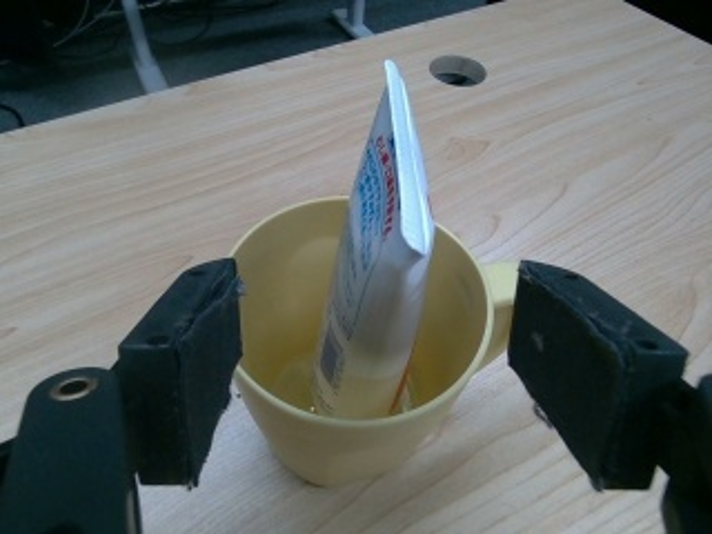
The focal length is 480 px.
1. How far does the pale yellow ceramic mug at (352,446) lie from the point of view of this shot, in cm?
13.8cm
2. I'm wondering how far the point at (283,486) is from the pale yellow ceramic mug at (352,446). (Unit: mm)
89mm
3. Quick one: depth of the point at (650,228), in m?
0.323m
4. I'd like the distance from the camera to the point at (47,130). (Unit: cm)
34.1cm
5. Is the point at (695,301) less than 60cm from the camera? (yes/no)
yes
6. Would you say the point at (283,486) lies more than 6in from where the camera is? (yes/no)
yes
